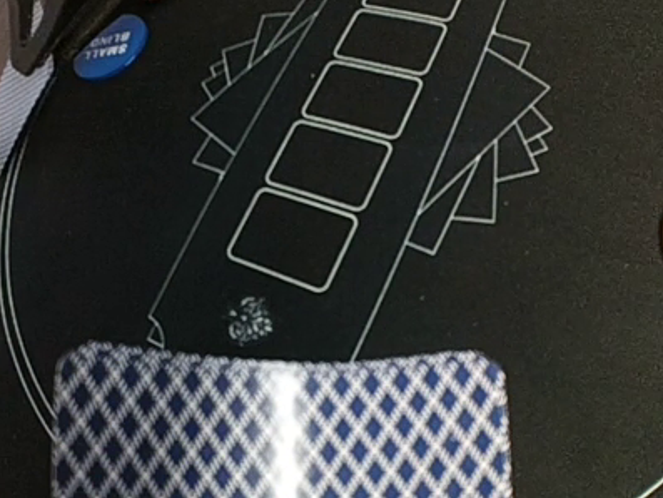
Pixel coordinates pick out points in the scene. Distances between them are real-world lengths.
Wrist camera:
1. Determine the distance from the point at (x=411, y=326) to the point at (x=149, y=320).
about 10.6 cm
2. How far back from the lens is the point at (x=274, y=261)?
about 21.9 cm
3. How much distance separates the camera from the point at (x=236, y=204)?
about 23.3 cm
4. Could you estimate how far the point at (x=411, y=326) is from the camera?
about 19.7 cm
5. Estimate depth: the point at (x=608, y=448).
about 16.5 cm
6. How far away does the point at (x=132, y=44) sit from the point where this was shot?
about 28.8 cm
